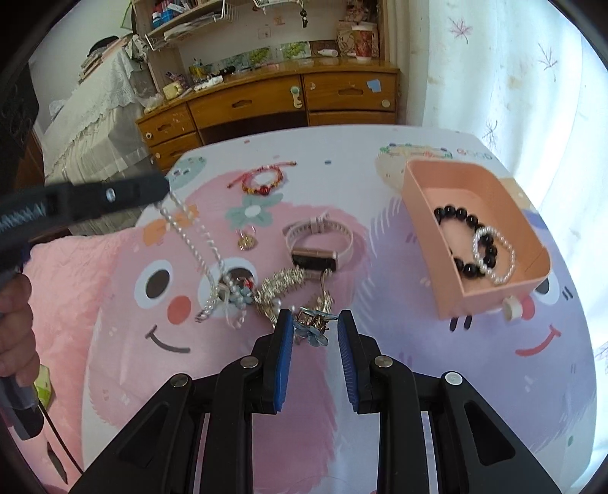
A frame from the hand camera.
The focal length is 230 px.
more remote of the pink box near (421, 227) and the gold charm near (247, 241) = gold charm
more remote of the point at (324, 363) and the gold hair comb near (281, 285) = gold hair comb near (281, 285)
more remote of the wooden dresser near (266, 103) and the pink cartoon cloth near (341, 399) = wooden dresser
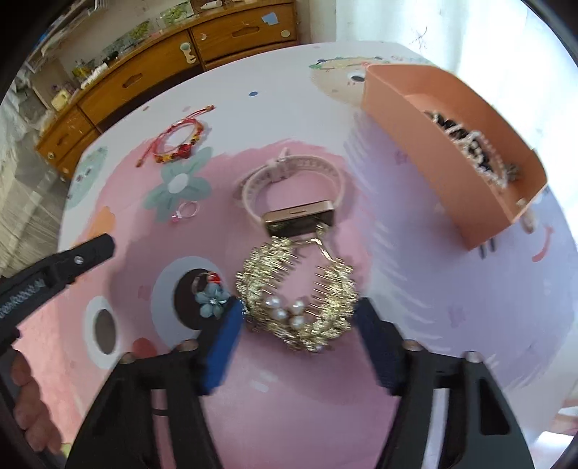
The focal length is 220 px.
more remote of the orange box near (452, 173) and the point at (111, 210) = point at (111, 210)
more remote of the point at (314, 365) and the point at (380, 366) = point at (314, 365)
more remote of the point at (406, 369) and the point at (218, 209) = point at (218, 209)
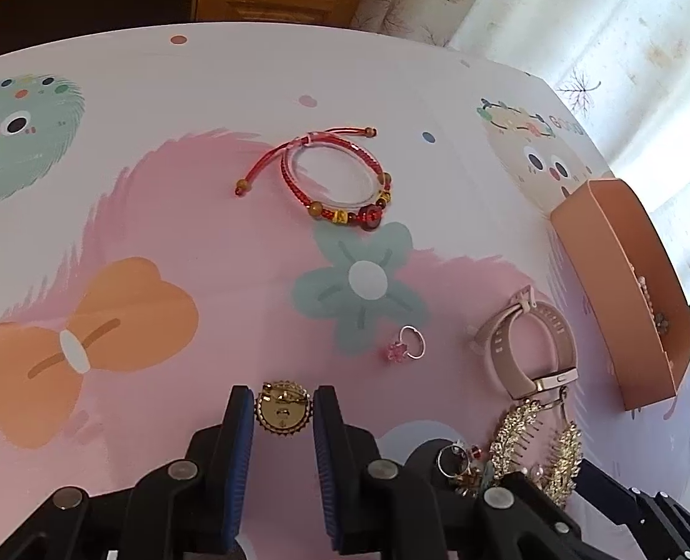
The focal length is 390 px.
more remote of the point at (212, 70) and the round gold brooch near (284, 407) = point at (212, 70)
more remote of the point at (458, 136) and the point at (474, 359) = point at (458, 136)
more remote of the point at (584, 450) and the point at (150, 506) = point at (584, 450)
